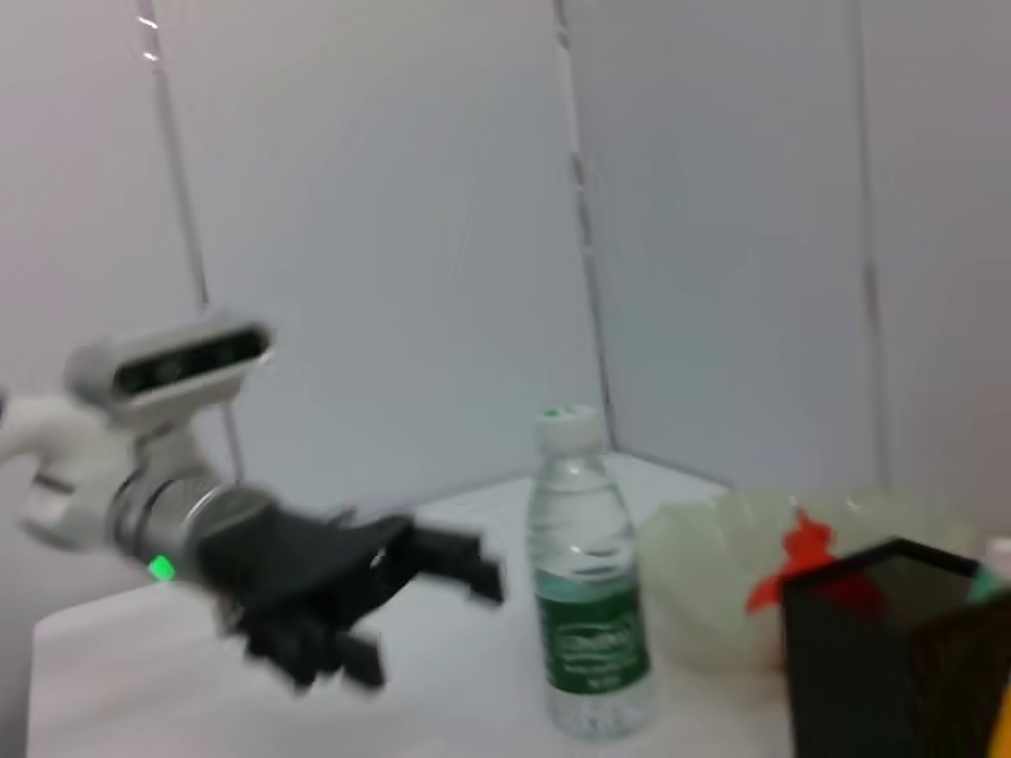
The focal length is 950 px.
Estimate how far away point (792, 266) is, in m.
0.762
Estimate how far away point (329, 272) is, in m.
0.924
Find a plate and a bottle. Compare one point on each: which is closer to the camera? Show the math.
Plate: at (711, 553), depth ~ 67.9 cm
Bottle: at (588, 586), depth ~ 50.1 cm
Depths: 50.1 < 67.9
Closer to the camera: bottle
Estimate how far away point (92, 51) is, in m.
0.812
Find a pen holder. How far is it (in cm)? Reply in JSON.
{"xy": [893, 648], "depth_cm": 36.4}
